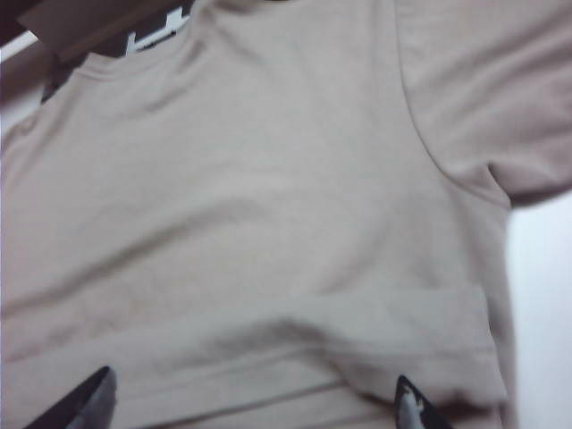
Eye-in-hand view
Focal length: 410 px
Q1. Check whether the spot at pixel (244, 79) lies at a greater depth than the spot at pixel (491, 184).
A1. Yep

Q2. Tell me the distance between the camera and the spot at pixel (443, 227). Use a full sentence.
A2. The camera is separated from the spot at pixel (443, 227) by 214 mm.

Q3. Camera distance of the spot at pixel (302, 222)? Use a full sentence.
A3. The range from the camera to the spot at pixel (302, 222) is 258 mm.

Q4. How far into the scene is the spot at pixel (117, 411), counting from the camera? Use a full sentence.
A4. The camera's distance to the spot at pixel (117, 411) comes out to 274 mm.

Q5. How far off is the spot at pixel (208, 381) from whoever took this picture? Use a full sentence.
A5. The depth of the spot at pixel (208, 381) is 250 mm.

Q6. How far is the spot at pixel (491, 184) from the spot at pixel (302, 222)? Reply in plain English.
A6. Straight-line distance, the spot at pixel (491, 184) to the spot at pixel (302, 222): 109 mm.

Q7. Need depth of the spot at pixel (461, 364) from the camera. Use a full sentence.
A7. Looking through the camera, the spot at pixel (461, 364) is about 189 mm away.

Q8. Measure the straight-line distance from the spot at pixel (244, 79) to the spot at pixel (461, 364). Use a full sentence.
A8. The spot at pixel (244, 79) and the spot at pixel (461, 364) are 258 mm apart.

